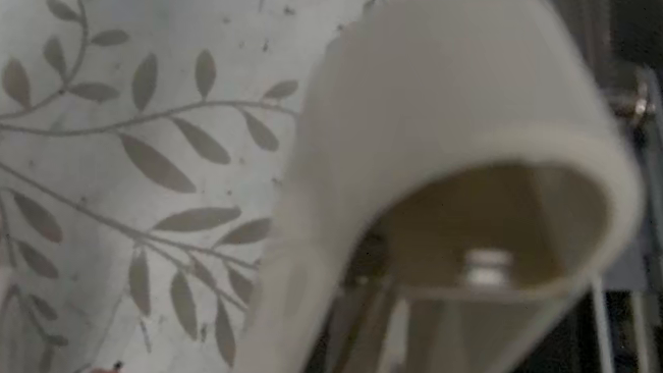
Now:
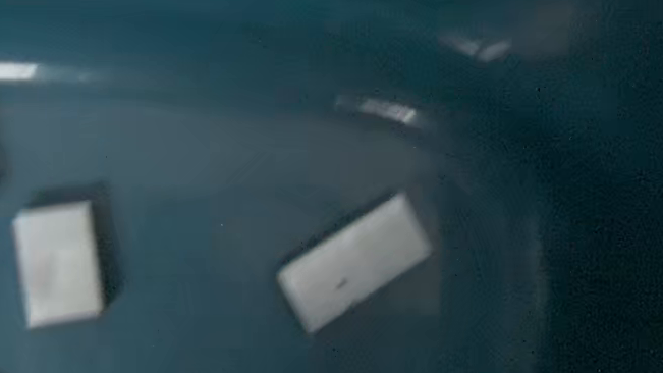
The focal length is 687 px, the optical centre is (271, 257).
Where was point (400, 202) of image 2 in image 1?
out of view
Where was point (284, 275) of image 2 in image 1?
out of view
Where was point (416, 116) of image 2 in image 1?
out of view
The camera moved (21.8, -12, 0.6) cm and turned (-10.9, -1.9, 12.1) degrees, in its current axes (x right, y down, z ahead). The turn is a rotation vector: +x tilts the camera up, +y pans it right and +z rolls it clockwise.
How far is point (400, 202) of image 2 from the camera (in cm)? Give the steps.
Match in image 1: out of view, so can't triangulate
Depth ≈ 12.4 cm
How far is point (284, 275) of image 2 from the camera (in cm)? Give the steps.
Match in image 1: out of view, so can't triangulate
Depth ≈ 12.2 cm
